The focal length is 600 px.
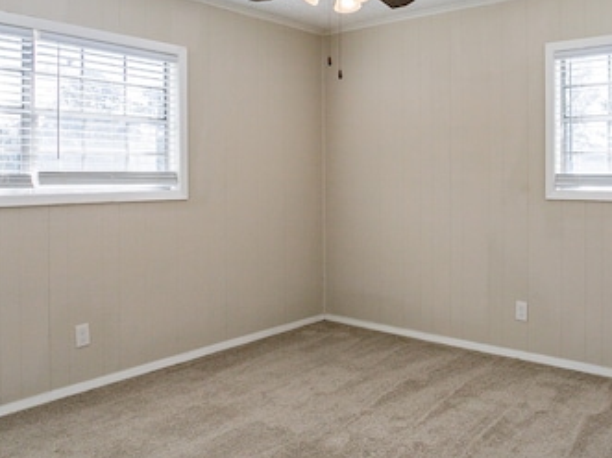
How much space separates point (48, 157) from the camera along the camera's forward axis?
3.63 metres

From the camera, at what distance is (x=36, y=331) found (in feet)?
11.8

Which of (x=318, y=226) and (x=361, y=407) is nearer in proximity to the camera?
(x=361, y=407)

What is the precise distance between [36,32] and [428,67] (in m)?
2.65

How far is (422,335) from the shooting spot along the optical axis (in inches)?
185

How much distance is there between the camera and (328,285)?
535cm

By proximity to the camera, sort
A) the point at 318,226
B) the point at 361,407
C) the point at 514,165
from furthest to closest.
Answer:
the point at 318,226
the point at 514,165
the point at 361,407

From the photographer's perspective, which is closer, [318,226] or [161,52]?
[161,52]

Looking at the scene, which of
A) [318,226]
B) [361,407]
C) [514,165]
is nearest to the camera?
[361,407]

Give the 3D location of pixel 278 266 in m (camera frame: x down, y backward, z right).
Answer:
(0.29, -4.96, -0.21)

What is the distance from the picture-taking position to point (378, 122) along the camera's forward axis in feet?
15.9

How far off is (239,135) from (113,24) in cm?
119

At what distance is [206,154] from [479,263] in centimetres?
212

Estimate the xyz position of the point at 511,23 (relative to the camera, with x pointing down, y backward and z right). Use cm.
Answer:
(-143, -397, 143)

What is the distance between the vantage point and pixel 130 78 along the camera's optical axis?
3.97 m

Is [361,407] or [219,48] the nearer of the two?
[361,407]

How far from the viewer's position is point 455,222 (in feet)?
14.5

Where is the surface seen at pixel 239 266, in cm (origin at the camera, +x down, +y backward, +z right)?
(27, -466, -49)

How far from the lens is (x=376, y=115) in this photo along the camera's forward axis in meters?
4.84

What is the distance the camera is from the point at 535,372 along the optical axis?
385 cm

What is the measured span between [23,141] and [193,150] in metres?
1.12

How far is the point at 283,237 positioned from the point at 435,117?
156 cm

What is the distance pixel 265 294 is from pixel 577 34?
2970 mm
